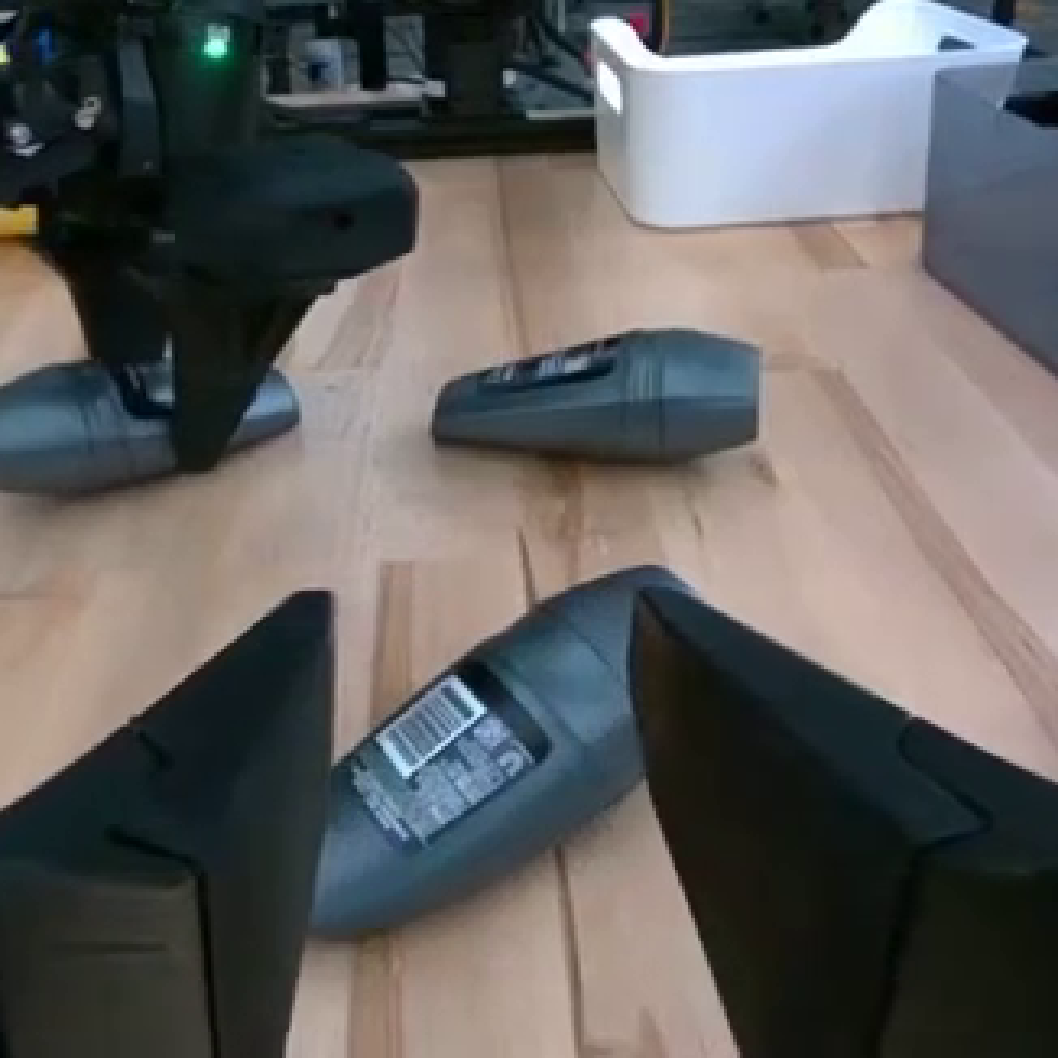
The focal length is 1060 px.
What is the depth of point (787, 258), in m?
0.50
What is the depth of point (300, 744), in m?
0.08
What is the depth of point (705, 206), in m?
0.53
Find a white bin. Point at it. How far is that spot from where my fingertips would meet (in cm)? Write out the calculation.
Where the fingertips would meet: at (506, 646), depth ≈ 10.9 cm
White bin: at (774, 134), depth ≈ 50.8 cm
Forward = object depth − fingertip depth = 50.8 − 10.9 = 39.9 cm
Right of the fingertips ≈ 16.8 cm
Down from the fingertips ≈ -17.8 cm
Straight-line distance = √(forward² + right² + down²) = √(39.9² + 16.8² + (-17.8)²) = 46.8 cm
